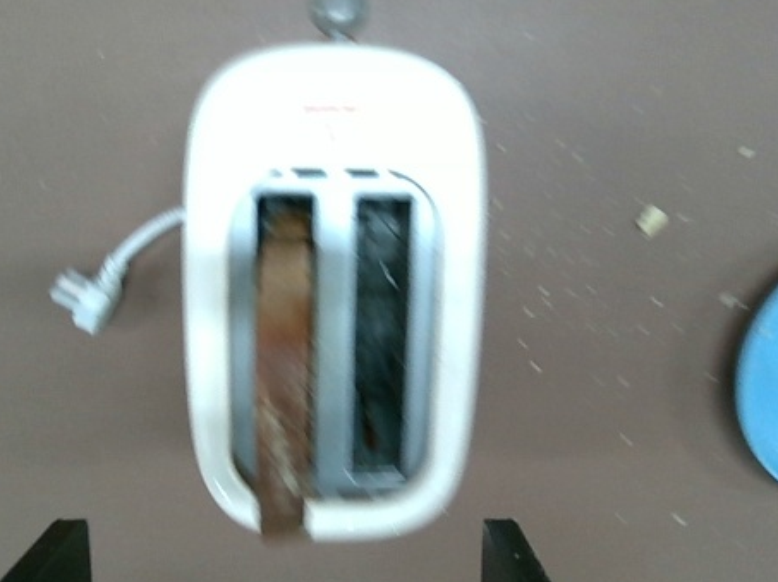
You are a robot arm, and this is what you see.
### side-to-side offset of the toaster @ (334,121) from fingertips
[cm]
1.2 centimeters right

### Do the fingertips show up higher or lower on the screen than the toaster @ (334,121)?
lower

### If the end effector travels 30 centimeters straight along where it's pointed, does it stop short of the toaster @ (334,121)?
no

